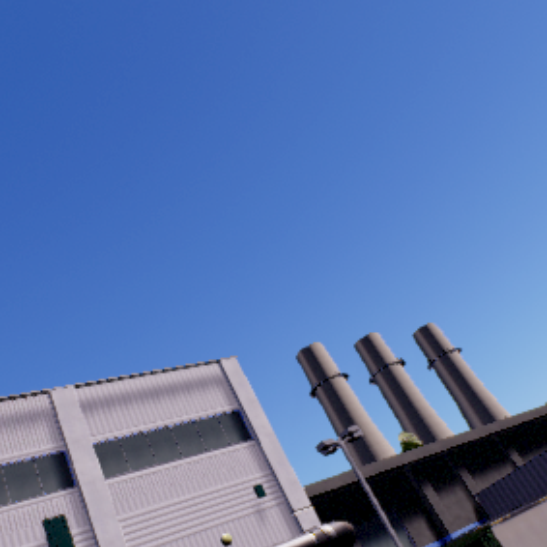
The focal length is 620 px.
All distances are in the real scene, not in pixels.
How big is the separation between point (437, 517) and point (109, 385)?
2636cm

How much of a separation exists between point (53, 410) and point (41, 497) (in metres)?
3.52

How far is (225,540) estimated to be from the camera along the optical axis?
22627 millimetres

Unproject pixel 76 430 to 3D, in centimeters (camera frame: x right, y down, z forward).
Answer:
(-767, 607, 2281)

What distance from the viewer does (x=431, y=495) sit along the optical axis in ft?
138

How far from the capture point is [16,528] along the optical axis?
19.7m

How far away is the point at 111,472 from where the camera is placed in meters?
22.7

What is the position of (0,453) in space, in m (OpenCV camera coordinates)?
(-9.90, 6.53, 21.12)

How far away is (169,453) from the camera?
24331 mm

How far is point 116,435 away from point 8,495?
183 inches

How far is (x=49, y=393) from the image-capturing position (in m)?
23.4

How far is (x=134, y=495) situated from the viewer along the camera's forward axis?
2234 cm

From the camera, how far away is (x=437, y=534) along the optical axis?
40682 millimetres

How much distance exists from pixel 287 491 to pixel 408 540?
18.2 metres

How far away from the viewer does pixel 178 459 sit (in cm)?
2421

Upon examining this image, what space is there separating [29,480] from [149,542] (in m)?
4.84

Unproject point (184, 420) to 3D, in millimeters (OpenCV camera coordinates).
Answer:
(-3892, 6280, 25559)
